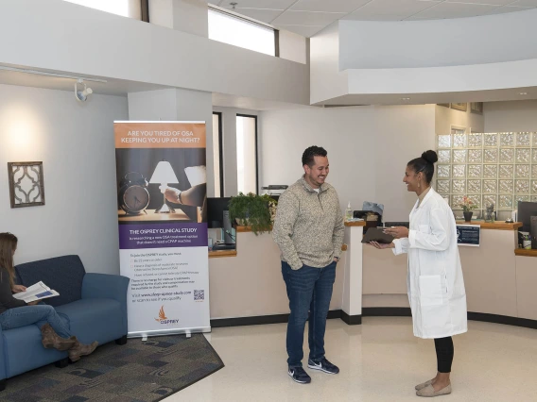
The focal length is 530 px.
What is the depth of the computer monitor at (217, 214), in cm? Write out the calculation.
Opposite edges: (218, 197), (218, 227)
Physical span ≈ 35.1 cm
Span in the image = 227 - 197 = 30 px
Depth = focal length * physical span / span in the image = 530 * 35.1 / 30 = 620.1 cm
